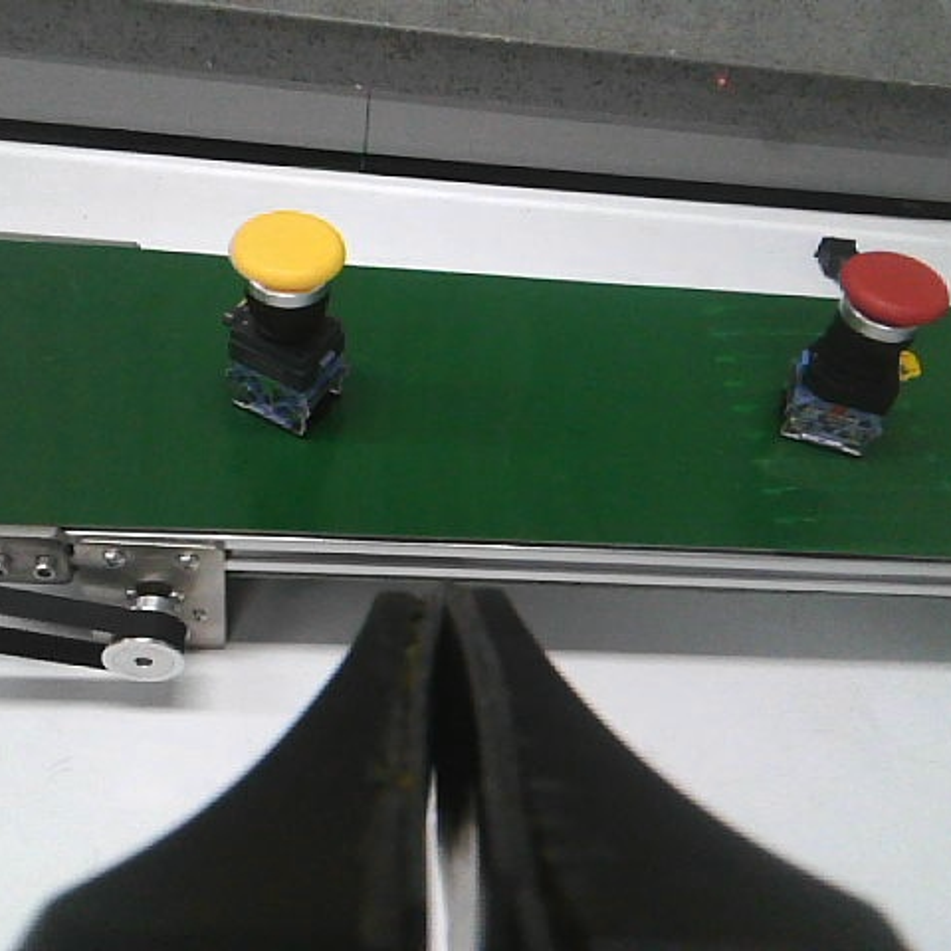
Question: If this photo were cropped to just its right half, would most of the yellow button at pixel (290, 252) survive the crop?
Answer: no

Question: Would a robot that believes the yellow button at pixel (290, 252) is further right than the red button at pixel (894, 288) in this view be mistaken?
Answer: yes

